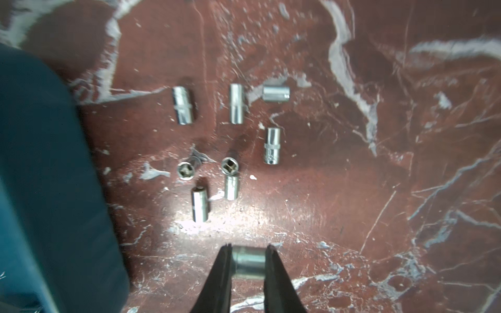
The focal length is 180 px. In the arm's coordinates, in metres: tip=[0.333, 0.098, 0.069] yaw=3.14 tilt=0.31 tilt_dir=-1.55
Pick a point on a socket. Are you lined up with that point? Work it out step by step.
Socket: at (249, 262)
Spot straight below the gripper: (247, 254)
Error right in the image ≈ 0.001 m
Error up in the image ≈ 0.001 m
Image right, in the arm's axes = (cos(yaw), sin(yaw)) = (cos(3.14), sin(3.14)) = (-1.000, 0.002)
Image up, in the arm's axes = (-sin(yaw), cos(yaw)) = (-0.002, -1.000)
Move = error right × image right + error up × image up = 0.001 × (-1.000, 0.002) + 0.001 × (-0.002, -1.000) = (-0.001, -0.001) m
Target = tip + move = (0.333, 0.098) + (-0.001, -0.001) = (0.332, 0.097) m
Length of the move = √((-0.001)² + (-0.001)²) = 0.001 m
Lined up (within 0.02 m)? 0.001 < 0.02, so yes
